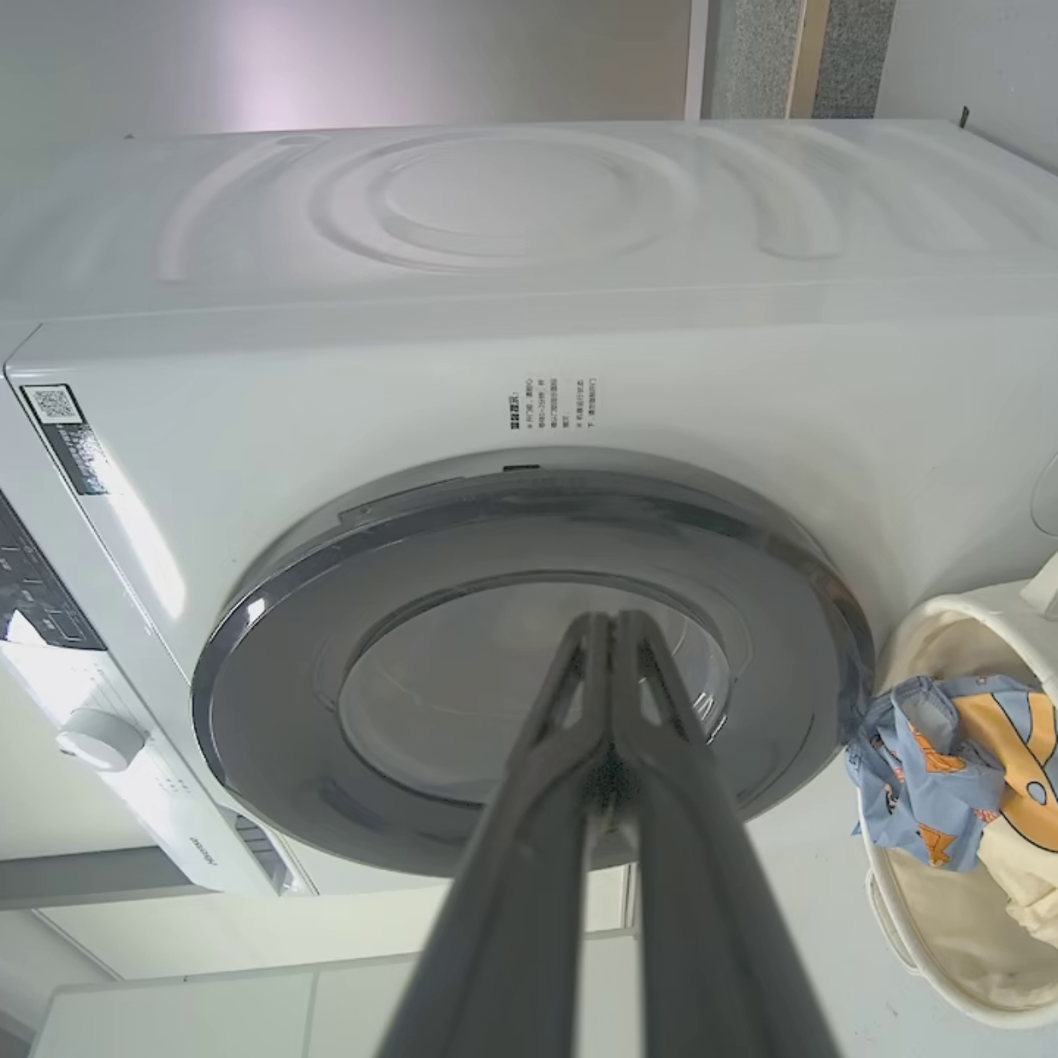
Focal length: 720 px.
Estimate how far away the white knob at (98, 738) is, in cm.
49.9
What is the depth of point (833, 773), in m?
0.700
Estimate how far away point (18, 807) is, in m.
1.425
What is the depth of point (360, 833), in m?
0.614
